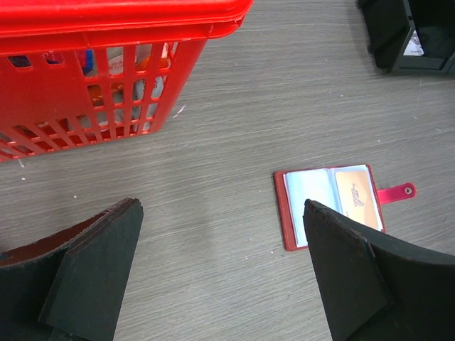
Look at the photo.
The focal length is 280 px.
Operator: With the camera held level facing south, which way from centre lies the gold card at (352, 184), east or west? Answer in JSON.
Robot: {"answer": "west"}
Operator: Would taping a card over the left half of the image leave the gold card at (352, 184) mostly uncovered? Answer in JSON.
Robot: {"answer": "yes"}
